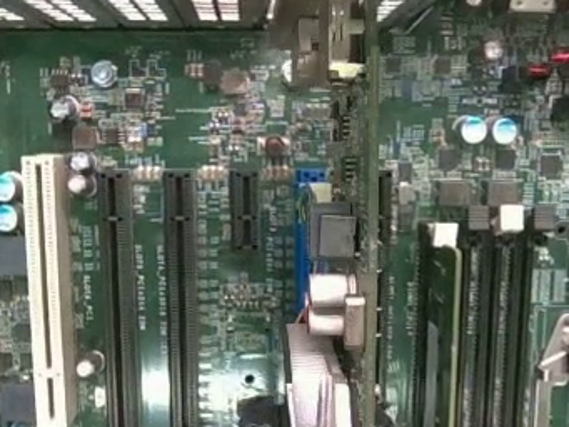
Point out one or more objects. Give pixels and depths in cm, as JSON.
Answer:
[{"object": "gpu", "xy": [322, 407], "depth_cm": 12.0}]

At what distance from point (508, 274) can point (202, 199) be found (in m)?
0.102

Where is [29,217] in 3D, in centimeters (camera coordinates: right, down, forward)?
(-7.5, 0.1, 19.2)

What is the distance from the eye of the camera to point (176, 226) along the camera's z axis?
206mm

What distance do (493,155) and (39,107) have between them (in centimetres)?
14.4

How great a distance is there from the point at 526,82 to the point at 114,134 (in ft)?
0.426

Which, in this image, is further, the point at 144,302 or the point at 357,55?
the point at 144,302

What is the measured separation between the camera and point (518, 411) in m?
0.219

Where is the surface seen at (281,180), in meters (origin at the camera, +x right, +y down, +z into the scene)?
(-0.001, -0.010, 0.209)

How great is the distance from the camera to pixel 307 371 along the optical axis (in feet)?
0.430

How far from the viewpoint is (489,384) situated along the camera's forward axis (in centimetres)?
21.7

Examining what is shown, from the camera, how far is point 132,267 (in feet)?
0.683

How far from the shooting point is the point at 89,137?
0.203 m

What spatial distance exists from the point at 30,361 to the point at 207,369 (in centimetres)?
5.8

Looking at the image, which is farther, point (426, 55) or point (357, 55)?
point (426, 55)

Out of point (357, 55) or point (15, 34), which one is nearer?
point (357, 55)

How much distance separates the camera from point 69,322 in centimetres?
20.5

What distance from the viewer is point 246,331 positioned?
21.4cm
